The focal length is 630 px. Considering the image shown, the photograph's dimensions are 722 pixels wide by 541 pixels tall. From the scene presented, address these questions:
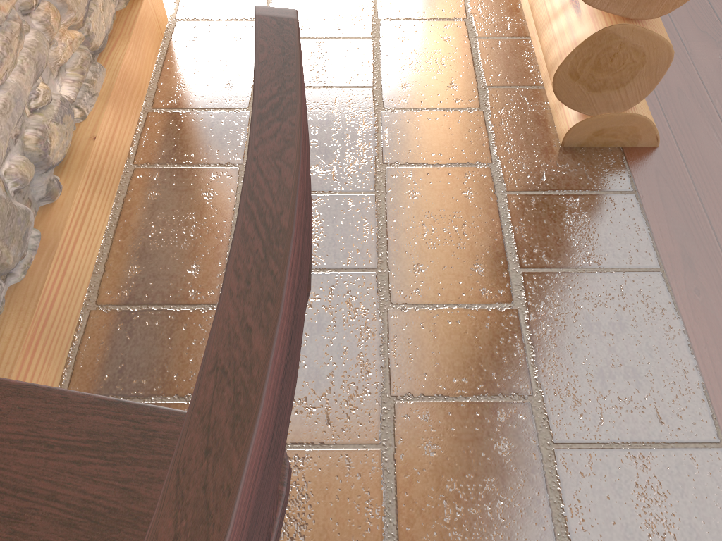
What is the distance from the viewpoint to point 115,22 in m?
2.15

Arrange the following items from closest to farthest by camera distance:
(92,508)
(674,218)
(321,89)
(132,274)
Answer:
(92,508)
(132,274)
(674,218)
(321,89)

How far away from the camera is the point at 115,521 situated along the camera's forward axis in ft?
1.92

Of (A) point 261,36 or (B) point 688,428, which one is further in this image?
(B) point 688,428

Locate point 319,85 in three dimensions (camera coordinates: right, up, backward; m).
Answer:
(-0.15, 0.68, -2.28)

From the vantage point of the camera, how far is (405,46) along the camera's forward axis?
2416 millimetres

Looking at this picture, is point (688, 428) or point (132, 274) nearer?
point (688, 428)

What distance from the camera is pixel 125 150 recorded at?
2051 mm

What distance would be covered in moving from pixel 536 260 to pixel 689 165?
0.68m

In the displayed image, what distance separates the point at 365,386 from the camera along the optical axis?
62.7 inches

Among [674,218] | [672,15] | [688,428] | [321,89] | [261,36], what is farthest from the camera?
[672,15]

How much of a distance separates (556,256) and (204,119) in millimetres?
1268

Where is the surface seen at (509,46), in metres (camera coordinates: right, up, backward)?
(0.57, 0.87, -2.42)

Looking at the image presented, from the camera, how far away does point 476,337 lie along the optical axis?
1674mm

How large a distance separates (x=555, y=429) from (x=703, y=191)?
993 mm

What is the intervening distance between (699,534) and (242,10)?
237 centimetres

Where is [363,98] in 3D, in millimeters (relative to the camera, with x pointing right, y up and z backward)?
(9, 615, -2239)

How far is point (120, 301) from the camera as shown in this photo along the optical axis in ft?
5.71

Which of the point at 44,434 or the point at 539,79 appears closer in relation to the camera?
the point at 44,434

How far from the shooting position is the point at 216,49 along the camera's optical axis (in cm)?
241

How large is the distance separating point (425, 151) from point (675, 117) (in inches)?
35.3

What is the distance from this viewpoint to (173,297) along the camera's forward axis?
1.75 m

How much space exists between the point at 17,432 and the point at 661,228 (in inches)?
71.0
